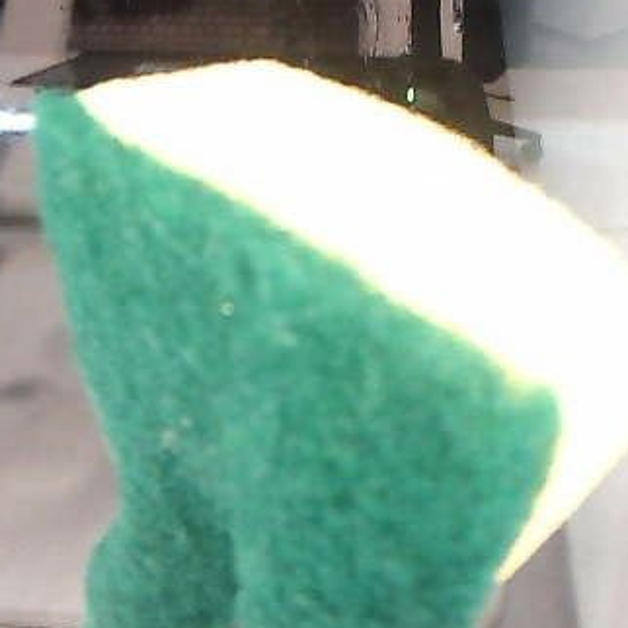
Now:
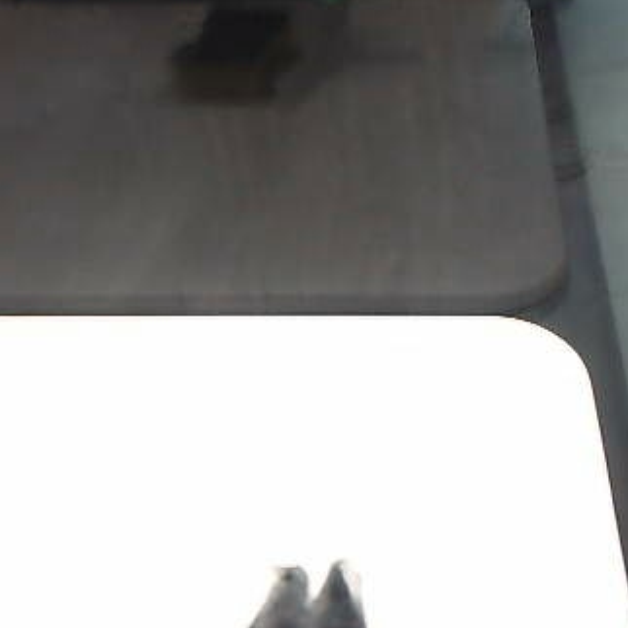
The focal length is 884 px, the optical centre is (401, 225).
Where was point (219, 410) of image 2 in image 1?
out of view
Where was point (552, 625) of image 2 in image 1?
out of view
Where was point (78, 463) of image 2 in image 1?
out of view
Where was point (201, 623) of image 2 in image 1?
out of view
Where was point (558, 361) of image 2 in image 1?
out of view
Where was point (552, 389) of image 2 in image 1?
out of view
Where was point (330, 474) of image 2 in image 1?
out of view
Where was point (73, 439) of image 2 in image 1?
out of view
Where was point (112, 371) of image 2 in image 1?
out of view
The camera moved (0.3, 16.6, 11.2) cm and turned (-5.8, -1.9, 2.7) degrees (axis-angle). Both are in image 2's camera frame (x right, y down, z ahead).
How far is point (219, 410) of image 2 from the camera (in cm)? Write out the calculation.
Same point in image 1: out of view, so can't triangulate
Depth ≈ 43.9 cm
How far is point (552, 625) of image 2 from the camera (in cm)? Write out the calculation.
Same point in image 1: out of view, so can't triangulate
Depth ≈ 34.3 cm
